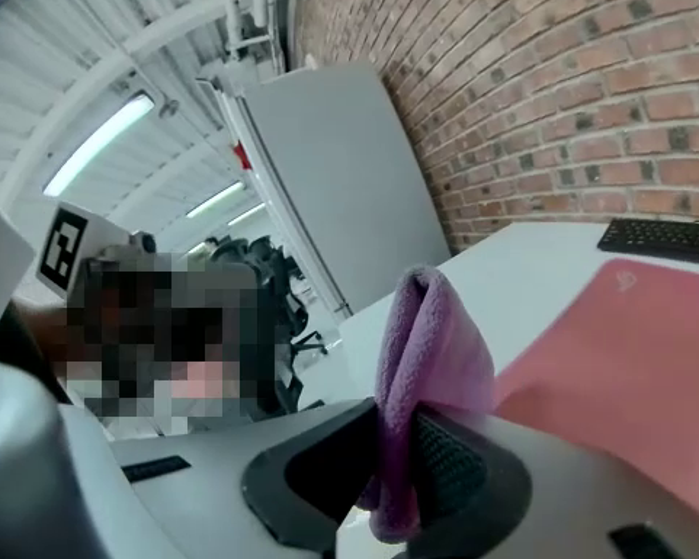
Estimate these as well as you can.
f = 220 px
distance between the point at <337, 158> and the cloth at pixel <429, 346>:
30 in
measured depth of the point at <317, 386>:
64 in
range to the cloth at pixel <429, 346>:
4 in
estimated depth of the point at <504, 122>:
16 in
